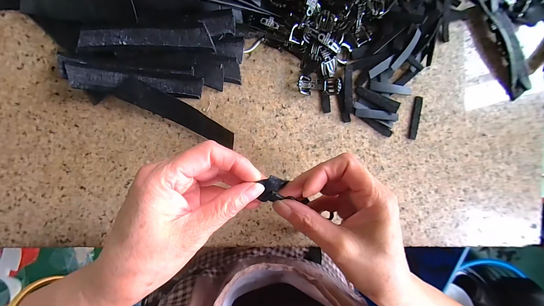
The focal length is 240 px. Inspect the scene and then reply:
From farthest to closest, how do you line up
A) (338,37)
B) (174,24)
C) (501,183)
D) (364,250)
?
(501,183)
(338,37)
(174,24)
(364,250)

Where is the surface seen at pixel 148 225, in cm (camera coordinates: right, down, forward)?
(-7.2, 4.3, 14.1)

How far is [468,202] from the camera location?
275 millimetres

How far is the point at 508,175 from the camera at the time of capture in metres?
0.278

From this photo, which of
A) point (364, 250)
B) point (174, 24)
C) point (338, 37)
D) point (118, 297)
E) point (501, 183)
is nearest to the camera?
point (118, 297)

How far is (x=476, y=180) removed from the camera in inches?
10.79

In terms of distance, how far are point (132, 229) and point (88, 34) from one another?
7.40 inches

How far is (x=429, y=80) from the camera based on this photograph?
267 mm

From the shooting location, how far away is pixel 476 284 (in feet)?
3.372

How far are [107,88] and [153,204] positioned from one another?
146 mm

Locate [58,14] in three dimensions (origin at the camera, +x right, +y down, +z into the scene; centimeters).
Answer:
(-19.2, -12.4, 21.7)

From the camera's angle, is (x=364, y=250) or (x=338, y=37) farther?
(x=338, y=37)

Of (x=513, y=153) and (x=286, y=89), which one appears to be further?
(x=513, y=153)

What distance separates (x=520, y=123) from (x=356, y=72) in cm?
20.5

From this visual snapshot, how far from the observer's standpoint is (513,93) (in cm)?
27.4

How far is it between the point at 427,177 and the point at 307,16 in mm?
213

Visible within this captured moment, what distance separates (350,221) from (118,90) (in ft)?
0.762

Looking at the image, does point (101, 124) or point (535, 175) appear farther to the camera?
point (535, 175)

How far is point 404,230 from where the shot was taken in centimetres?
27.0

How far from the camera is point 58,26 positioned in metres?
0.223

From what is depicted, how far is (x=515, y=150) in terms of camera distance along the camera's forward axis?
0.278m

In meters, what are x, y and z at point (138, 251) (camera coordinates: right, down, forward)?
(-0.077, 0.057, 0.139)

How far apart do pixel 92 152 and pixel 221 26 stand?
174 millimetres
